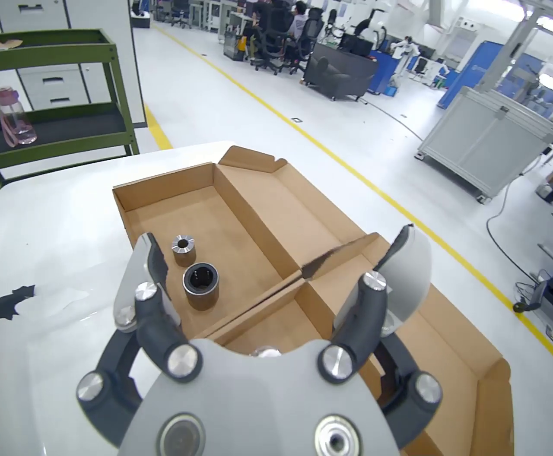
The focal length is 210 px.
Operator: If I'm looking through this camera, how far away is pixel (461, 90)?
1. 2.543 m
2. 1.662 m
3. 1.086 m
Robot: 2
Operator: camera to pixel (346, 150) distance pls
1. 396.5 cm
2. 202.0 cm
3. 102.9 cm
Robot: 2
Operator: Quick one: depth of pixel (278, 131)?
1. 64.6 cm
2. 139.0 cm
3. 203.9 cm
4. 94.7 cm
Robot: 3
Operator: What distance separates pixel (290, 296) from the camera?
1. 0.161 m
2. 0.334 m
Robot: 2
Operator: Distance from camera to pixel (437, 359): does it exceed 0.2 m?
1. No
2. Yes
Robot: 2
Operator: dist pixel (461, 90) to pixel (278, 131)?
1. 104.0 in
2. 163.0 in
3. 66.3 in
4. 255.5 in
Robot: 3
